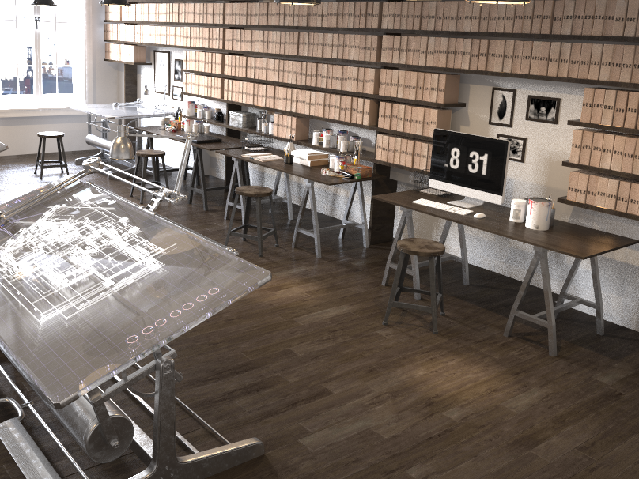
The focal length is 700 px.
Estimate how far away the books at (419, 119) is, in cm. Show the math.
Edges: (421, 107), (421, 135)
True size: about 22.9 cm
Apparent size = 135 - 107 = 28 px
Distance from the camera = focal length * true size / apparent size = 700 * 22.9 / 28 = 572.5 cm
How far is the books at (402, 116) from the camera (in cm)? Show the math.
Edges: (400, 103), (400, 131)
True size: about 23.1 cm
Apparent size = 131 - 103 = 28 px
Distance from the camera = focal length * true size / apparent size = 700 * 23.1 / 28 = 577.5 cm
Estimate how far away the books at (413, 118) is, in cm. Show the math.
Edges: (415, 106), (412, 133)
True size: about 22.8 cm
Apparent size = sqrt((415 - 412)^2 + (133 - 106)^2) = 27 px
Distance from the camera = focal length * true size / apparent size = 700 * 22.8 / 27 = 591.1 cm
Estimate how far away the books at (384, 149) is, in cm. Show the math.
Edges: (386, 135), (380, 160)
True size: about 22.6 cm
Apparent size = sqrt((386 - 380)^2 + (160 - 135)^2) = 26 px
Distance from the camera = focal length * true size / apparent size = 700 * 22.6 / 26 = 608.5 cm
